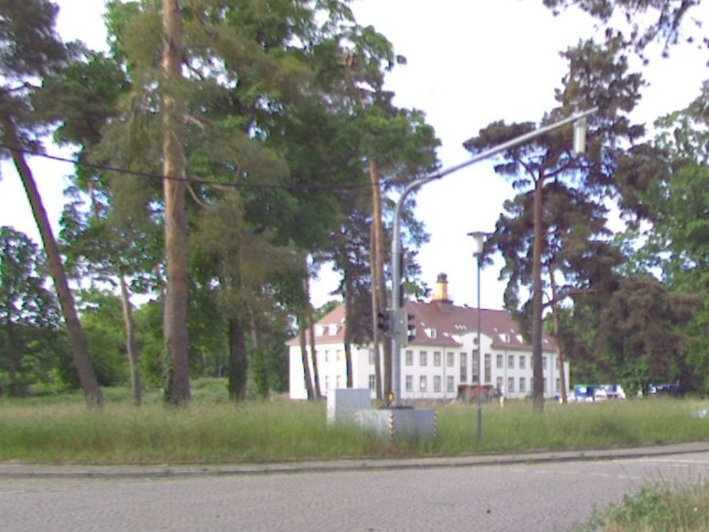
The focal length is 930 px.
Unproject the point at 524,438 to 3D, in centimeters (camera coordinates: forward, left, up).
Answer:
(2370, -444, -434)

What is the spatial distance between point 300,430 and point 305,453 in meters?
0.99

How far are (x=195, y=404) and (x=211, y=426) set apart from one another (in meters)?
2.30

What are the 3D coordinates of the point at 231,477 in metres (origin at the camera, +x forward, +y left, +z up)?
(19.75, 2.47, -4.26)

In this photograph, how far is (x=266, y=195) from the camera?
30887 mm

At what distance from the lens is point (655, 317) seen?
34091 millimetres

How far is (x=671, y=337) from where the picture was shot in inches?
1278

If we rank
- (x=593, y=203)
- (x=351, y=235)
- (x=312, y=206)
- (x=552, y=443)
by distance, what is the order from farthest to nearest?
(x=351, y=235) → (x=593, y=203) → (x=312, y=206) → (x=552, y=443)

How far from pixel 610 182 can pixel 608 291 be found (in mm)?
5401

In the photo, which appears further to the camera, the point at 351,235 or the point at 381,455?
the point at 351,235

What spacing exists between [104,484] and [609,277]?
21457mm

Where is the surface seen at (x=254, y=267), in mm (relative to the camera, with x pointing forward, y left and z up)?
(23574, 2315, -65)

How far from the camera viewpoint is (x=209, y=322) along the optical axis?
33.0m

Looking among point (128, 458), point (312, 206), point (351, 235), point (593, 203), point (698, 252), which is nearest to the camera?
point (128, 458)

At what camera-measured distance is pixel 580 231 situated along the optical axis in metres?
34.5

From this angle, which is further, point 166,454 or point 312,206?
point 312,206

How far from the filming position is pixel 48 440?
22281 mm

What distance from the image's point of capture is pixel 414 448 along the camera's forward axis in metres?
21.9

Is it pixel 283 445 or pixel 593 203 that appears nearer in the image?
pixel 283 445

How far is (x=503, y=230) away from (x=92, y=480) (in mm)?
22898

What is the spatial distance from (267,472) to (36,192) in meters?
15.0

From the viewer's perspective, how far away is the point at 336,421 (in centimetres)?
2250

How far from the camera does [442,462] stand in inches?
835
